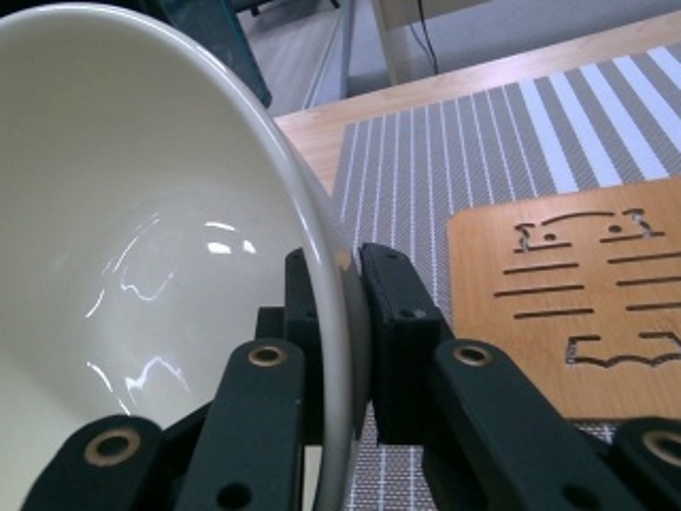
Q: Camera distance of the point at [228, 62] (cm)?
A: 171.7
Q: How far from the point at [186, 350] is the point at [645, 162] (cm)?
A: 28.1
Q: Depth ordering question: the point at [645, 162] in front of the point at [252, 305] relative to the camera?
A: No
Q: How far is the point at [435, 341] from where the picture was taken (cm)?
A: 7.6
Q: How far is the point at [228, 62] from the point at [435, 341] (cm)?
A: 185.4
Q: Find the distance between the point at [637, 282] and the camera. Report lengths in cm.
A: 22.9
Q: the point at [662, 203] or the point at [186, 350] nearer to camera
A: point at [186, 350]
